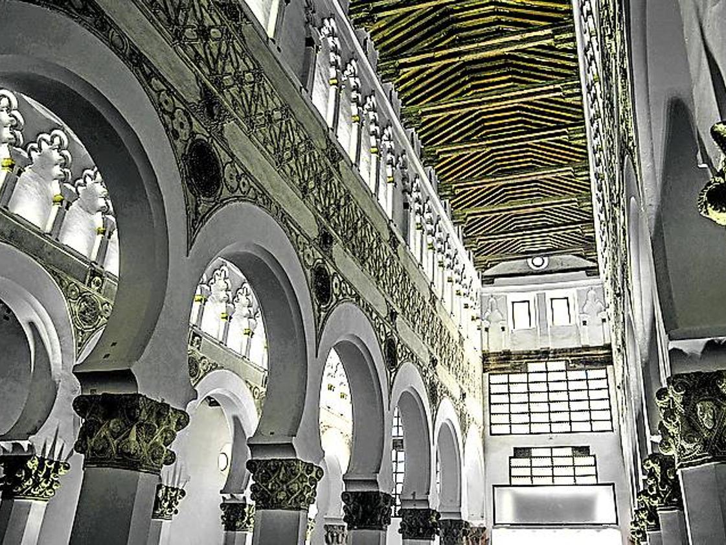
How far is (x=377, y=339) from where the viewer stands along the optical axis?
8030 mm

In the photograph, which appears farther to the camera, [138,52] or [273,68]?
[273,68]

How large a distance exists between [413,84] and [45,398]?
6.75 m

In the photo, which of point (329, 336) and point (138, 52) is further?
point (329, 336)

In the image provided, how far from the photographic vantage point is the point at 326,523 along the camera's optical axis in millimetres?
13402

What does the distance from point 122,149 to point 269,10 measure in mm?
2912

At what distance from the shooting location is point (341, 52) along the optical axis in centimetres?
816

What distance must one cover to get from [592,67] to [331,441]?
8.70 metres

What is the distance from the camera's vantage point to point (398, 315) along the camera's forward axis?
9.06 metres

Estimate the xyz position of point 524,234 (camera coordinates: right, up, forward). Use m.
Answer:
(3.37, 0.80, 14.81)

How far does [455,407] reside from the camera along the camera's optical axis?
1231 cm

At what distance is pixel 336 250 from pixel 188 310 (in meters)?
2.85

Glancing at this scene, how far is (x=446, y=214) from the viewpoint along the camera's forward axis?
13042 mm

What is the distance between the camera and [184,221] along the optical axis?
4.39m

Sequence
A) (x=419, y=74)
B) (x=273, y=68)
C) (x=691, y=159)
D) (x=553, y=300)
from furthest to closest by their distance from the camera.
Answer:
(x=553, y=300)
(x=419, y=74)
(x=273, y=68)
(x=691, y=159)

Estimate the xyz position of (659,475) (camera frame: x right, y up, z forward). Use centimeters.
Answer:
(210, -144, 503)

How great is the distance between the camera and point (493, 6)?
9.17 m

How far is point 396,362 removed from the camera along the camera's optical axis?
8.65 metres

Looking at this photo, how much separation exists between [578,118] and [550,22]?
2.18 metres

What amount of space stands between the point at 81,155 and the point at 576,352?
11.5 meters

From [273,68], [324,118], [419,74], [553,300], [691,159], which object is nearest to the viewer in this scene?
[691,159]

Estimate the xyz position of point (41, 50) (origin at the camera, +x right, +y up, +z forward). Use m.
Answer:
(-1.57, 1.08, 3.49)

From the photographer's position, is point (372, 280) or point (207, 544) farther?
point (207, 544)
